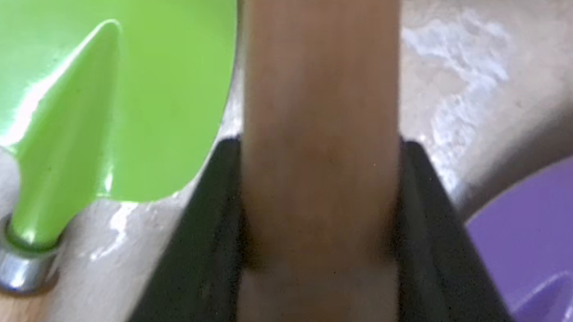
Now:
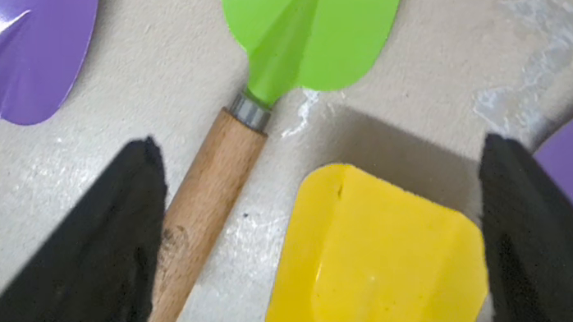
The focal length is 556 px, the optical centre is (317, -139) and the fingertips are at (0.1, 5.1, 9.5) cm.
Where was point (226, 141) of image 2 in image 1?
out of view
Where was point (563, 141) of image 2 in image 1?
[494, 219]
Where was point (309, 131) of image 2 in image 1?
[131, 247]
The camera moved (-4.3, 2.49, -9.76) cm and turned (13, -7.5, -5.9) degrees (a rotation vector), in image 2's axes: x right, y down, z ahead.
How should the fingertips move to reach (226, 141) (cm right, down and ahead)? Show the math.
Match in image 1: out of view, so can't triangulate
Estimated depth ~ 21.9 cm
Right of the camera ~ -3.6 cm
Down from the camera ~ 10.3 cm
Offset = (right, down, depth) - fingertips = (-3.6, 10.3, 21.9) - (0.1, 5.1, 9.5) = (-3.7, 5.2, 12.4) cm
Between the fingers? no
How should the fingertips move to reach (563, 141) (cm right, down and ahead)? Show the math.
Match in image 1: (494, 219)
Lens distortion: small
With the camera's turn undone = (494, 219) rotated by (-13, 7.5, 5.9) degrees = (571, 489)
Shift in y = 489 - 141 = 348 px
Pixels from centre = 489 - (-139) = 628 px
Depth = (focal length * move down - pixels from centre * move ahead) / shift = (556 * 2.49 - 628 * (-9.76)) / 348 = (1384.44 - (-6129.28)) / 348 = 7513.72 / 348 = 21.6 cm
Right of the camera ~ 9.6 cm
Down from the camera ~ 10.2 cm
Offset = (right, down, depth) - fingertips = (9.6, 10.2, 21.6) - (0.1, 5.1, 9.5) = (9.5, 5.1, 12.1) cm
Between the fingers? no
